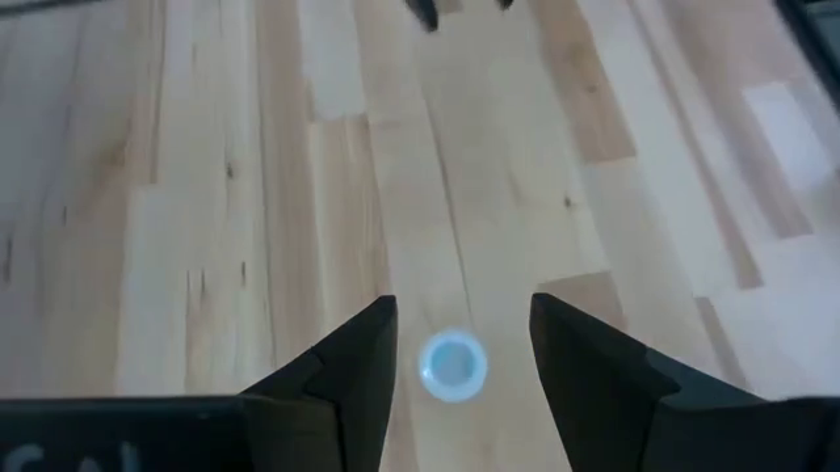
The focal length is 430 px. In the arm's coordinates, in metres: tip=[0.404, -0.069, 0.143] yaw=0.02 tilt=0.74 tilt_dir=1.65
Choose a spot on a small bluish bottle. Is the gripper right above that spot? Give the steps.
Small bluish bottle: pixel (454, 365)
Spot straight below the gripper: (457, 357)
Gap right in the picture ≈ -0.002 m
Gap up in the picture ≈ -0.003 m
Picture right, in the arm's axes = (cos(yaw), sin(yaw)) = (cos(0.02), sin(0.02)) = (1.000, 0.020)
Picture up, in the arm's axes = (-sin(yaw), cos(yaw)) = (-0.020, 1.000)
Move = gap right · picture right + gap up · picture up = -0.002 · (1.000, 0.020) + (-0.003) · (-0.020, 1.000) = (-0.002, -0.003) m
New position = tip + move = (0.404, -0.069) + (-0.002, -0.003) = (0.402, -0.072) m
Distance to move = √((-0.002)² + (-0.003)²) = 0.004 m
Lined up (within 0.02 m)? 0.004 < 0.02, so yes
